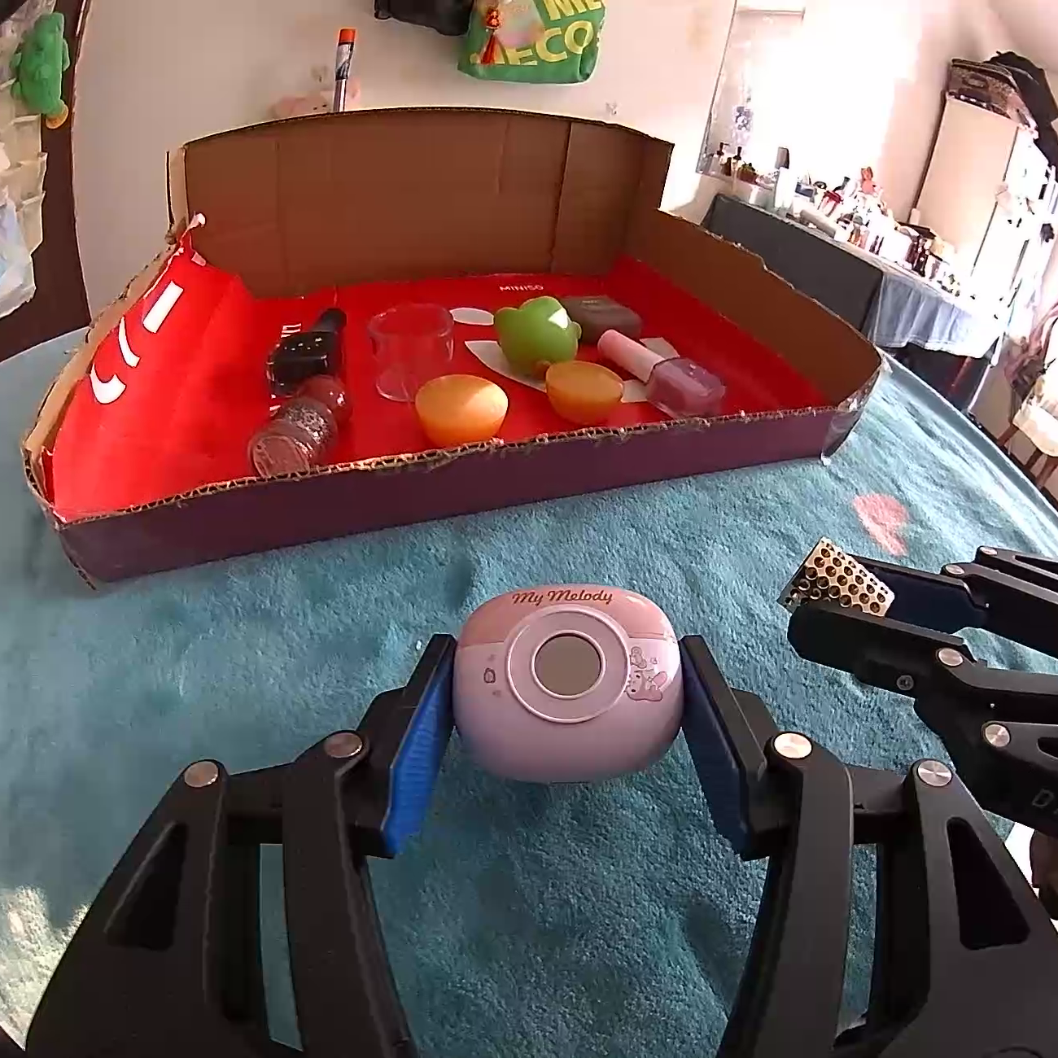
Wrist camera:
- Hey, can you tell me whether the rounded pink case at column 566, row 688 is closer to the camera or farther from it than the cardboard box at column 363, row 196?
= closer
- Which side of the image would the rounded pink case at column 566, row 688 move toward on its way to the cardboard box at column 363, row 196, the left or the right?
= left
- Is a finger opening of 10 cm wide enough for the rounded pink case at column 566, row 688? Reply YES or NO.
= YES
- With respect to the picture, does the rounded pink case at column 566, row 688 head down or up to reach the cardboard box at column 363, row 196?
= up
